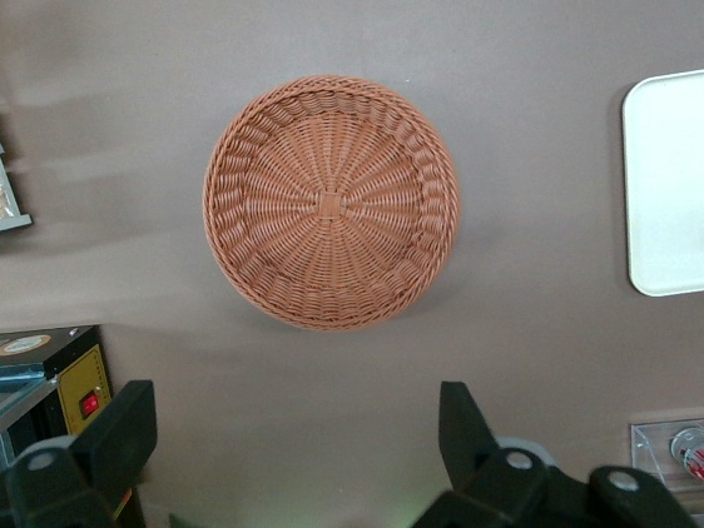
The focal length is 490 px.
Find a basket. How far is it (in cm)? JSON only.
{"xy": [332, 199], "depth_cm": 59.4}
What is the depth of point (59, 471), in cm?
10.2
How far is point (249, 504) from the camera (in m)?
0.69
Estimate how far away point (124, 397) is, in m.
0.13
